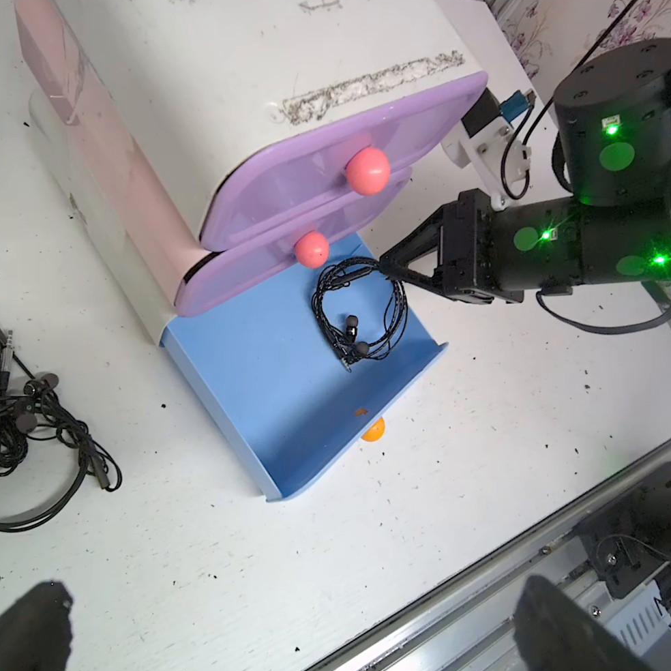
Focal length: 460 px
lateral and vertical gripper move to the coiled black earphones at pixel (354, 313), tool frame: 2.3 inches to the right, then 3.5 inches down
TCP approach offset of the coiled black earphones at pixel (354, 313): 13.5 inches
